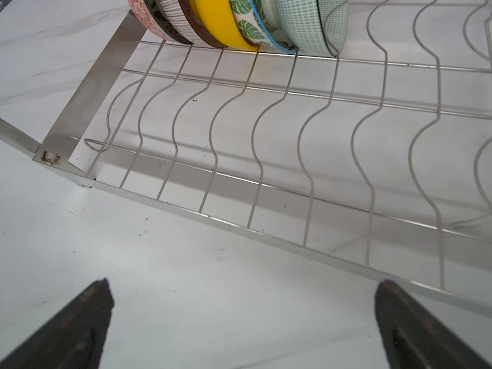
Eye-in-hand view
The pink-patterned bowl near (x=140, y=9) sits 24.6 centimetres from the gripper's fingertips.
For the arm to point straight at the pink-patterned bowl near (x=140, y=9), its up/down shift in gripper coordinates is 8.0 centimetres up.
